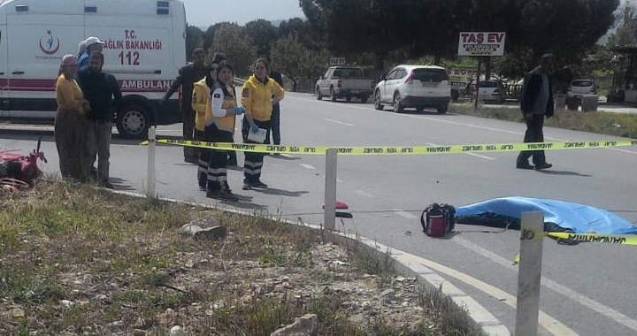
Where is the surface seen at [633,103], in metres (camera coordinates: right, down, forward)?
(21.09, -4.36, 50.88)

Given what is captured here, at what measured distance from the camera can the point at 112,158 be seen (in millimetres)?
12977

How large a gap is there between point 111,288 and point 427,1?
1805 inches

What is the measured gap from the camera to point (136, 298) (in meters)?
4.89

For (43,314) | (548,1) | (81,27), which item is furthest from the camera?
(548,1)

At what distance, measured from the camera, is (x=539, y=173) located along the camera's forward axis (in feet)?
40.2

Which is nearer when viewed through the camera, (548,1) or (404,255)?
(404,255)

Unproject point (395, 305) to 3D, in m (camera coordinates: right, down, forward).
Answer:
(0.51, 0.90, 4.98)

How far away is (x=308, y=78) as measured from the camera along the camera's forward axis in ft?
226

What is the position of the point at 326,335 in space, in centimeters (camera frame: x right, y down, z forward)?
(4, 96, 436)

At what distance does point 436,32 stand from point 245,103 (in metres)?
41.8

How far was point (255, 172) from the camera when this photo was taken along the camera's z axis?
1014 centimetres

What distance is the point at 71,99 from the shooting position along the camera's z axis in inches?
350

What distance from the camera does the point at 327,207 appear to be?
7211mm

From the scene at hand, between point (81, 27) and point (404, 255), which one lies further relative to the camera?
point (81, 27)

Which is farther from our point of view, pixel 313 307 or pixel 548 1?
pixel 548 1

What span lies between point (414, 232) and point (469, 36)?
24.1 meters

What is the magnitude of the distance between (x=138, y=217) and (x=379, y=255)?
2477 millimetres

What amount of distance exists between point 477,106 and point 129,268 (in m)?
26.4

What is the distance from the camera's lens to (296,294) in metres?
5.10

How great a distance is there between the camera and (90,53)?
9.12m

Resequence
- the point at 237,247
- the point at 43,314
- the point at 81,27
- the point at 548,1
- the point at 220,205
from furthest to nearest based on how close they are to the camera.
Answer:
the point at 548,1 → the point at 81,27 → the point at 220,205 → the point at 237,247 → the point at 43,314

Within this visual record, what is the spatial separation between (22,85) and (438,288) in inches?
483
